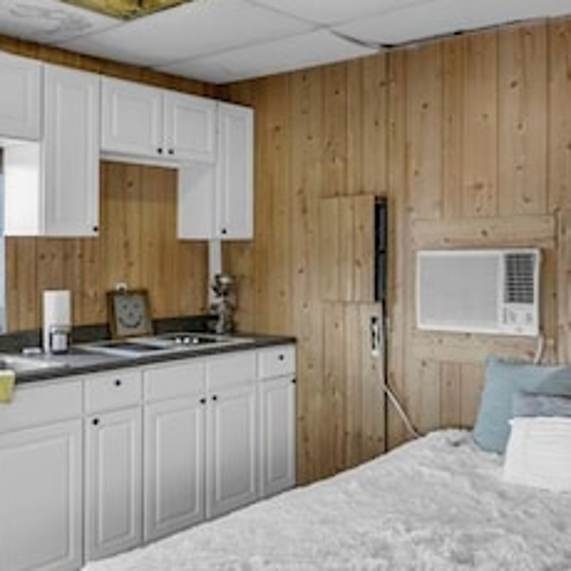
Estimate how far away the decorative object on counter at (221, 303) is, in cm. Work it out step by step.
Edge pixels: (223, 272), (223, 335)
Actual span ≈ 37.1 cm
Span in pixels = 335 − 272 = 63 px
Focal length ≈ 790 px
Distance from the camera = focal length × actual span ÷ span in pixels = 790 × 37.1 ÷ 63 = 465.2 cm
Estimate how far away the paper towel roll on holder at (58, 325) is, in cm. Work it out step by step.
Edge pixels: (57, 289), (56, 354)
Actual span ≈ 30.9 cm
Span in pixels = √((57 − 56)² + (354 − 289)²) = 65 px
Distance from the camera = focal length × actual span ÷ span in pixels = 790 × 30.9 ÷ 65 = 375.6 cm
